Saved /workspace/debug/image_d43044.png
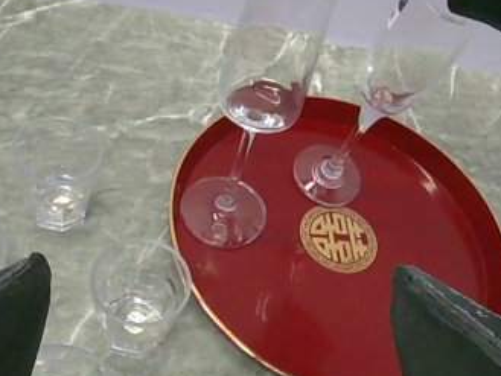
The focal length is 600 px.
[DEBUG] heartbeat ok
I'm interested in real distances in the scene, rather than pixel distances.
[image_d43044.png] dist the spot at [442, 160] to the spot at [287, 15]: 31 centimetres
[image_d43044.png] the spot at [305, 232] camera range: 52 centimetres
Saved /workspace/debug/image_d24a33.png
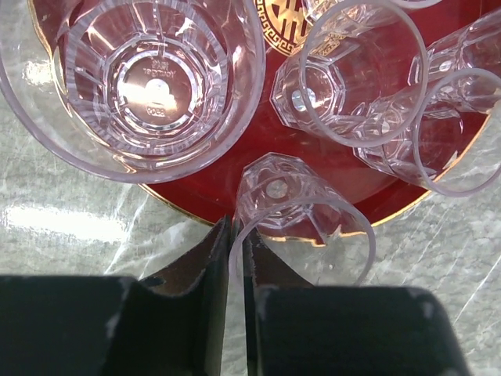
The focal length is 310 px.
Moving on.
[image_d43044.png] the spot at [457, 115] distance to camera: 67 centimetres
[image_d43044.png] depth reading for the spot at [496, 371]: 9 centimetres
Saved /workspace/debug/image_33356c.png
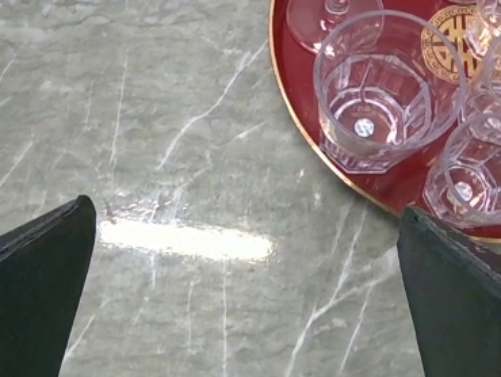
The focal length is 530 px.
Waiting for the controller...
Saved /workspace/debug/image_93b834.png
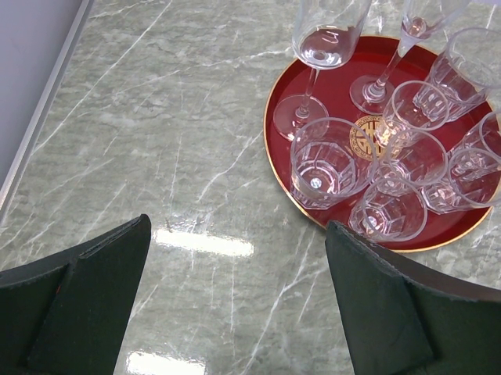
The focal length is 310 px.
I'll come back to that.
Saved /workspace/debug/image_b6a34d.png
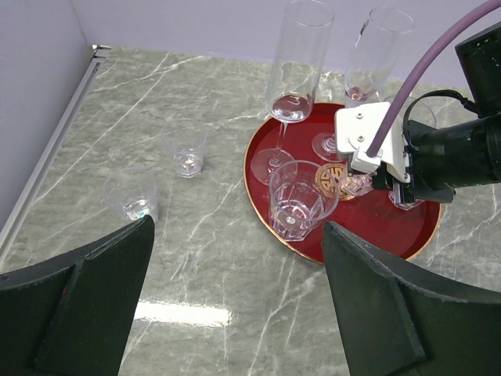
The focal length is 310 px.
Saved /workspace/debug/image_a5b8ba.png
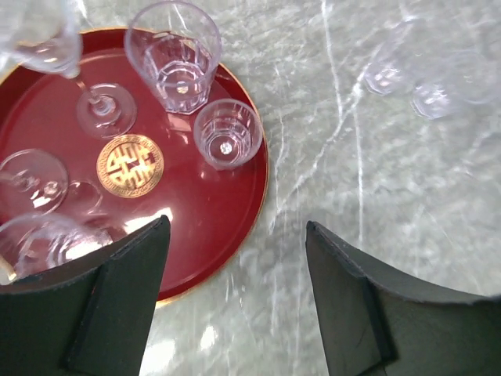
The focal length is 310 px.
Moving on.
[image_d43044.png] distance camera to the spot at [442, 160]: 59 centimetres
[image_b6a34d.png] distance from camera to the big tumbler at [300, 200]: 44 centimetres
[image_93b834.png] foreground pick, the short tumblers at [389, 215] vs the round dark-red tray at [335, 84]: the short tumblers
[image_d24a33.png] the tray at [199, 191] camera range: 19 centimetres
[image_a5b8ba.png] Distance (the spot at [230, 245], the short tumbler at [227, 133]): 13 centimetres
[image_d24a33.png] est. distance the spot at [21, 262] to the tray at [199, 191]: 12 centimetres
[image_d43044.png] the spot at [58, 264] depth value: 45 centimetres
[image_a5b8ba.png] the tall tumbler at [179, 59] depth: 35 centimetres
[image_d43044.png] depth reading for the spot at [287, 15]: 34 centimetres
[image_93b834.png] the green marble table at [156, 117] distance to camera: 41 centimetres
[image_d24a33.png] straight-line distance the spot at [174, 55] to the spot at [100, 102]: 5 centimetres
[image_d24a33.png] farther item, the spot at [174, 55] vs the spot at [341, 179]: the spot at [341, 179]
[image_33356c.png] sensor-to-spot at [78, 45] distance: 40 centimetres
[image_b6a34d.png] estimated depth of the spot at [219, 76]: 59 centimetres
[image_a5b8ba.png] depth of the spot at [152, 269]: 13 centimetres
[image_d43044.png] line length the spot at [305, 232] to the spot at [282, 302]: 7 centimetres
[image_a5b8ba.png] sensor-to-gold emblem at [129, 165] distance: 34 centimetres
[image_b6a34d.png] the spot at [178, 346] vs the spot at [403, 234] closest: the spot at [178, 346]
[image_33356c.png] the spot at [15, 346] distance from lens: 11 centimetres
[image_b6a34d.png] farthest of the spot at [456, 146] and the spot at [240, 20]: the spot at [240, 20]
